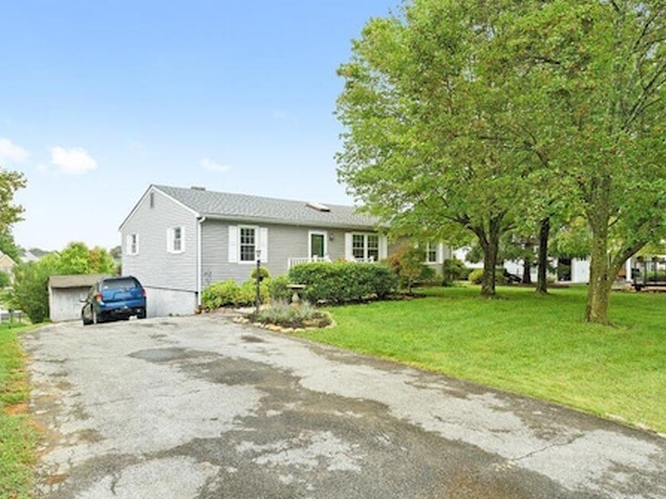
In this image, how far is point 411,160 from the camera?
1405cm

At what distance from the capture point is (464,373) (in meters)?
7.04

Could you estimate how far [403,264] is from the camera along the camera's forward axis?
702 inches

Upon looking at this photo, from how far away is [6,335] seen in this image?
33.2 ft

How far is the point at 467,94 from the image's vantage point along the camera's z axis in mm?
11023

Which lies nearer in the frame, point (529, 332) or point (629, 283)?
point (529, 332)

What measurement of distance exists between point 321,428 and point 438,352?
4588 millimetres

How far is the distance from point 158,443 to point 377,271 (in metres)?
12.2

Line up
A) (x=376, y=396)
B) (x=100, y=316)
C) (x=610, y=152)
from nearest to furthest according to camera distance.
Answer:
(x=376, y=396), (x=610, y=152), (x=100, y=316)

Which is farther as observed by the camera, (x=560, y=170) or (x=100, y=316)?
(x=100, y=316)

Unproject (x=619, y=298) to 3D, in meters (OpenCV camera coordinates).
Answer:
(11.68, 2.04, 18.23)

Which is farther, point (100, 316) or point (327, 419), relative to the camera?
point (100, 316)

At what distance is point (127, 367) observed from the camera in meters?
6.99

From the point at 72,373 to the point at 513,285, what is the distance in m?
25.6

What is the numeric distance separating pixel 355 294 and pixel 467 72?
24.5 ft

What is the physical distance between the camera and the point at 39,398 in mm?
5345

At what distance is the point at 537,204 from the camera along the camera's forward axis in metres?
9.79

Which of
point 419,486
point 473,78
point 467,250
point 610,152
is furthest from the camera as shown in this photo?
point 467,250

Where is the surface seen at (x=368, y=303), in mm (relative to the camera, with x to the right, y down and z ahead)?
(1243, 1896, 15487)

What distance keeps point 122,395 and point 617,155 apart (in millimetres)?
10159

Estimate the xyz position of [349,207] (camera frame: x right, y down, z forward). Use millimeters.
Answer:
(958, -2389, 26356)

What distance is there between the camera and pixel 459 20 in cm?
1070

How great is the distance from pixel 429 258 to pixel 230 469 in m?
21.0
